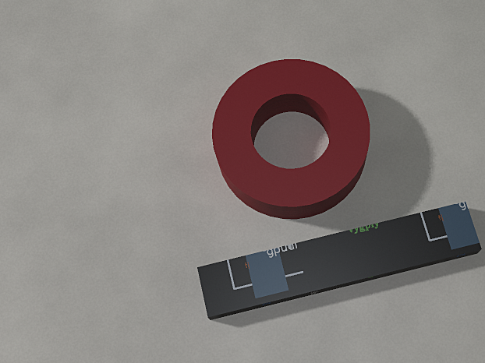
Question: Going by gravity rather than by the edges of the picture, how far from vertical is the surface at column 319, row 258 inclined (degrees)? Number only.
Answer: 90

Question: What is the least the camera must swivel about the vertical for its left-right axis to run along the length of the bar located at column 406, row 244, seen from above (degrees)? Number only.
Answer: 13

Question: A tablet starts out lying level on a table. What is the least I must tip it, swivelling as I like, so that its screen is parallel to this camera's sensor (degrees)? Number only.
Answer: 18

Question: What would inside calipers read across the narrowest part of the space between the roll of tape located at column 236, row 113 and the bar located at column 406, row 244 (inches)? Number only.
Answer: 0.4

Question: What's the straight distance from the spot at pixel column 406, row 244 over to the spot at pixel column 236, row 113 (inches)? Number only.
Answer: 3.4

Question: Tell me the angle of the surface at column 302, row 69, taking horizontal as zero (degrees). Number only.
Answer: 0

